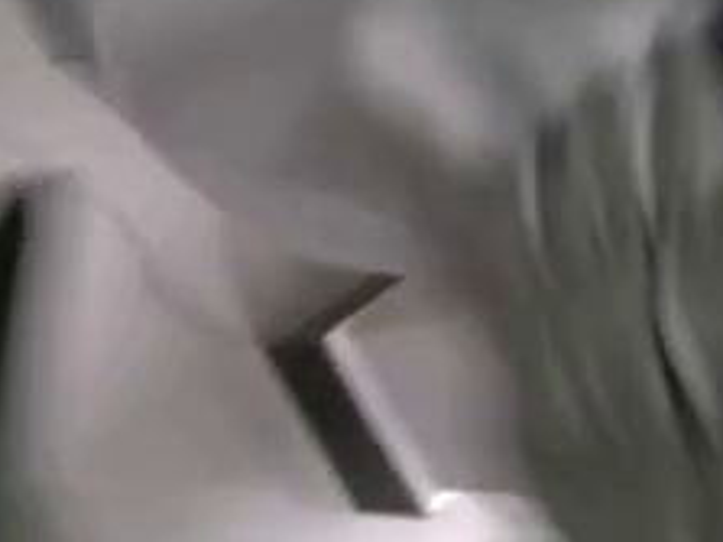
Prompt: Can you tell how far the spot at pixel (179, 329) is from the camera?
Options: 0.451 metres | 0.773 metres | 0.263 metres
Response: 0.773 metres

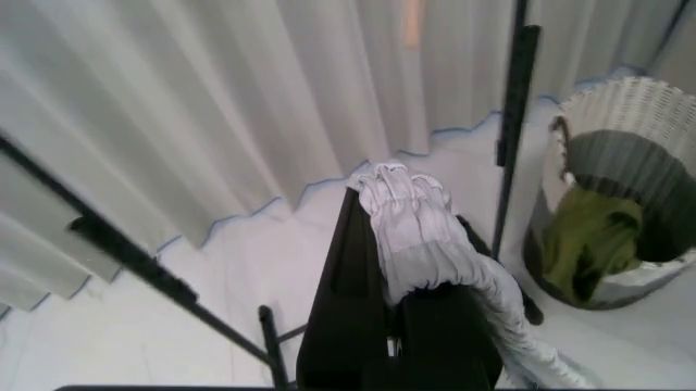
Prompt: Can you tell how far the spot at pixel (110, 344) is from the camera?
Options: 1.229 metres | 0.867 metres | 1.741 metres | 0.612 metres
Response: 1.229 metres

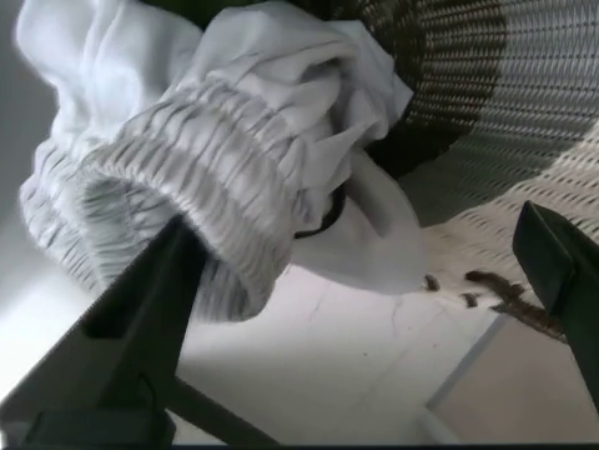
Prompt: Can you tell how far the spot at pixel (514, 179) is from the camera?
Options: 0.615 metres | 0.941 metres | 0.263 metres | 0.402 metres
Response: 0.402 metres

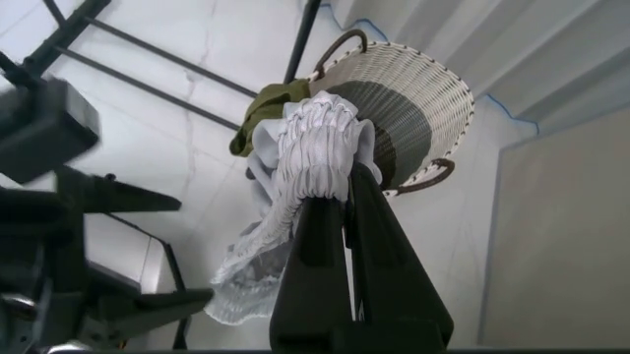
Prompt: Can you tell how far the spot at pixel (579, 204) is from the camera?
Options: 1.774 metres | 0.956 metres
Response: 0.956 metres

